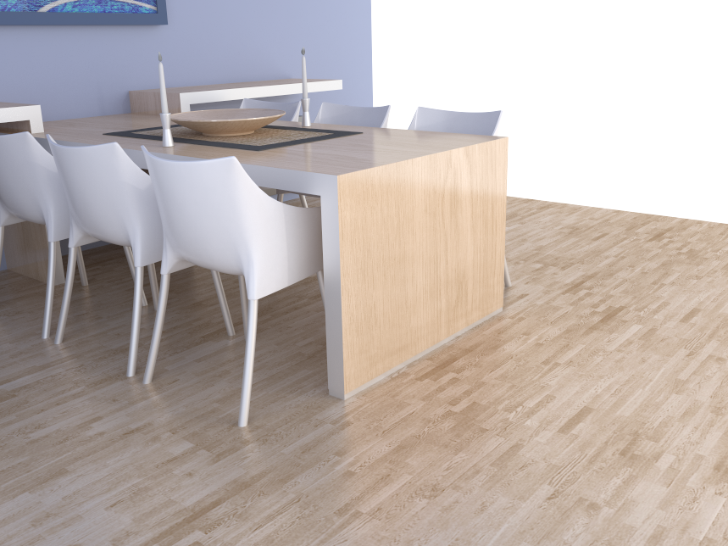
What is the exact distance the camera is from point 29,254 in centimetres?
367

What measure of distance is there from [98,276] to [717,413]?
2799 mm

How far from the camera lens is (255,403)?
2.38m

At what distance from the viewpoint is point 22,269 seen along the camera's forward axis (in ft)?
12.3

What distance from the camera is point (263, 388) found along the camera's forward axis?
2.48m

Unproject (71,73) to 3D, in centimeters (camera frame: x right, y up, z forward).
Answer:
(-154, 105, 394)

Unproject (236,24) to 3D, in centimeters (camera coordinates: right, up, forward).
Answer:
(-80, 157, 471)

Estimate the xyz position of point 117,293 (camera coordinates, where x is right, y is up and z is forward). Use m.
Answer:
(-1.13, -0.09, 3.45)

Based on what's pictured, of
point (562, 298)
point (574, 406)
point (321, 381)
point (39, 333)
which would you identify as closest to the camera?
point (574, 406)

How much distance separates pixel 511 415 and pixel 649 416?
407 millimetres

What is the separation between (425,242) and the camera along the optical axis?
2.59 metres

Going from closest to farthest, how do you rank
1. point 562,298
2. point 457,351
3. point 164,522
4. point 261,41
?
1. point 164,522
2. point 457,351
3. point 562,298
4. point 261,41

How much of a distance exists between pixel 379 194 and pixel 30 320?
1.70 metres

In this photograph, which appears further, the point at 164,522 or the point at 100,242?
the point at 100,242

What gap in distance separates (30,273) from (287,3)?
2.50 metres

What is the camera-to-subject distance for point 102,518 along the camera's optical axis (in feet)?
6.00

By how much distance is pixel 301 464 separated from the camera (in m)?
2.04

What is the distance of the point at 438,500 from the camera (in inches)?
73.4

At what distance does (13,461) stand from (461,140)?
184 cm

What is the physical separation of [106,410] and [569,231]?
2.89 meters

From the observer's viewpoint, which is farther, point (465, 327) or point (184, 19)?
point (184, 19)

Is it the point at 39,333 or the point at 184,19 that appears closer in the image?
the point at 39,333

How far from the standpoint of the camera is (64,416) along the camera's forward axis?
2327 millimetres
